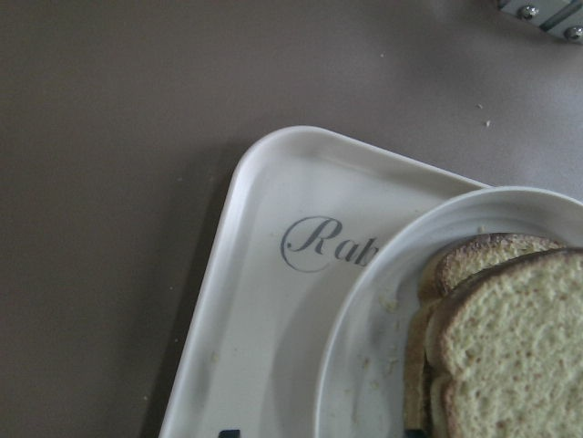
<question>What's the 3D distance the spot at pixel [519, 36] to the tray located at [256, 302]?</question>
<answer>Just about 21 centimeters.</answer>
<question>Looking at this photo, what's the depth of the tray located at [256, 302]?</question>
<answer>Close to 18 centimeters.</answer>
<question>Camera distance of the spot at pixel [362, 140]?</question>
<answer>It's 21 centimeters away.</answer>
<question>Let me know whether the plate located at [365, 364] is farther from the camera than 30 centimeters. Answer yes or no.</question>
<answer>no</answer>
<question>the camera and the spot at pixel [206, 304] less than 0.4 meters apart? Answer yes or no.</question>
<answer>yes</answer>
